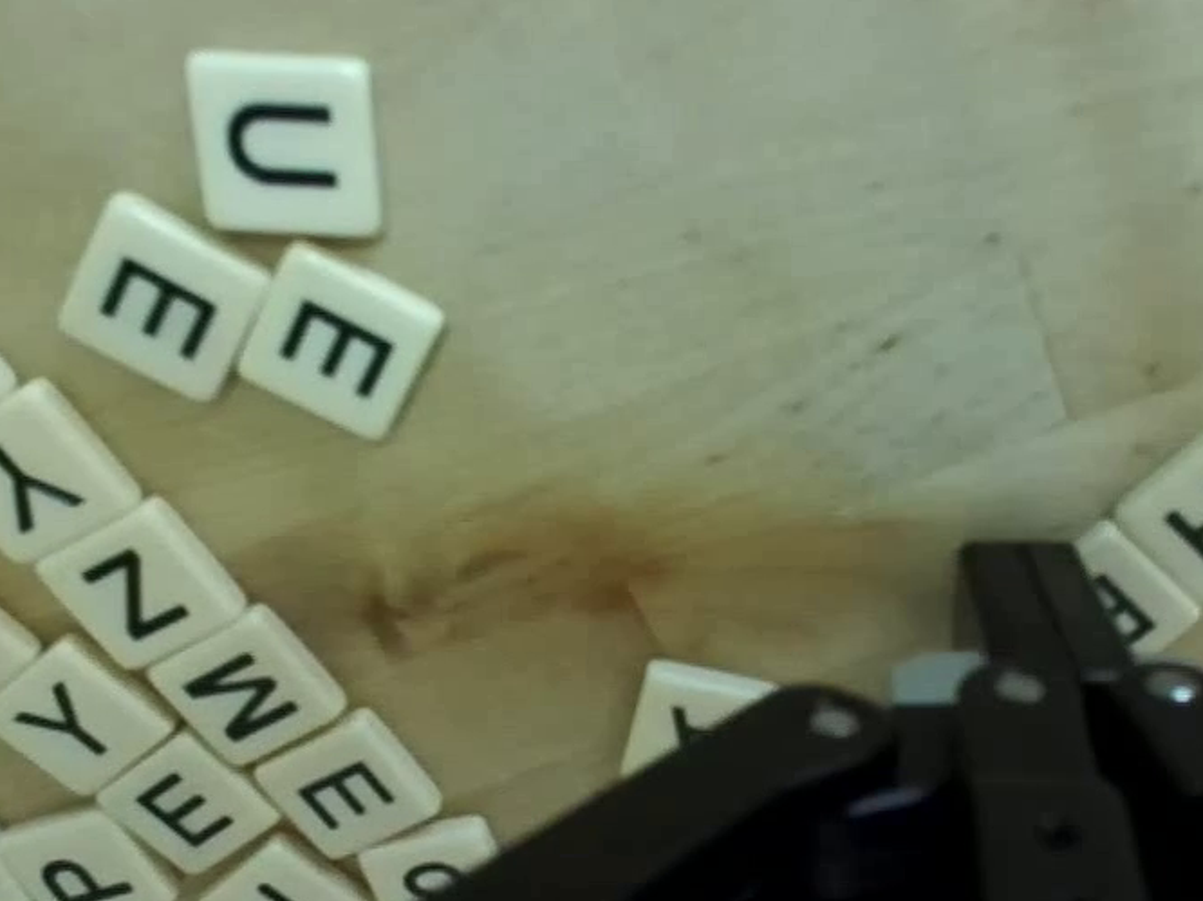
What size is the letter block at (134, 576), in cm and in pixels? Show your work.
True size ≈ 1.8 cm
Edge pixels: (96, 532), (190, 641)
Size in the image = √((190 − 96)² + (641 − 532)²) = 144 px
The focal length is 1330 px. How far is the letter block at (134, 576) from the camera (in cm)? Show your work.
Distance from the camera = focal length × true size / size in the image = 1330 × 1.8 / 144 = 16.6 cm
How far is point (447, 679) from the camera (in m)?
0.180
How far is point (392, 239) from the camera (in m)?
0.152
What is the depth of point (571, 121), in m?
0.146
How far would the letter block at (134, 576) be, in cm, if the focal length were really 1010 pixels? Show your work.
Distance from the camera = focal length × true size / size in the image = 1010 × 1.8 / 144 = 12.6 cm
